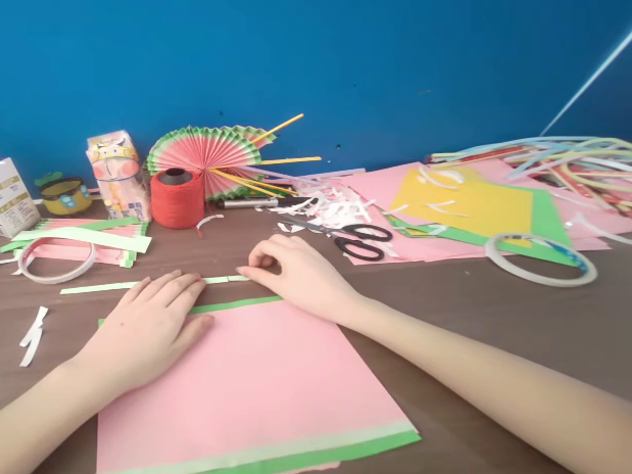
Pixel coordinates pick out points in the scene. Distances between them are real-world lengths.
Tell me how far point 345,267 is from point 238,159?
207mm

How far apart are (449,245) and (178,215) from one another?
0.321 metres

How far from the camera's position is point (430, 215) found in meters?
0.520

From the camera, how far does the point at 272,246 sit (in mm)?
356

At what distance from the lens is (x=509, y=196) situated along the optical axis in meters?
0.585

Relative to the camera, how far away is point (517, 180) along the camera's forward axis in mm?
622

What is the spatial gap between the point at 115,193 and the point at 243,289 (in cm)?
22.8

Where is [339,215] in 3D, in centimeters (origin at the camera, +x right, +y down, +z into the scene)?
(2.8, -3.8, 47.7)

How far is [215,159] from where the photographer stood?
384mm

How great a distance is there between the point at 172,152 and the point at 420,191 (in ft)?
1.207

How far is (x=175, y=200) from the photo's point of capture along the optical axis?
0.358 m

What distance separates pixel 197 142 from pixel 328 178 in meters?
0.256

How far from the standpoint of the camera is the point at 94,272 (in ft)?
1.027

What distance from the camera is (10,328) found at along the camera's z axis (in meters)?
0.239

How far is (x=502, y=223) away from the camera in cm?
53.0

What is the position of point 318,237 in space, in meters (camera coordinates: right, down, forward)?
(0.002, 0.000, 0.445)

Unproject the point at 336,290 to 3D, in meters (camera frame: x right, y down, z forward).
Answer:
(0.014, 0.063, 0.335)
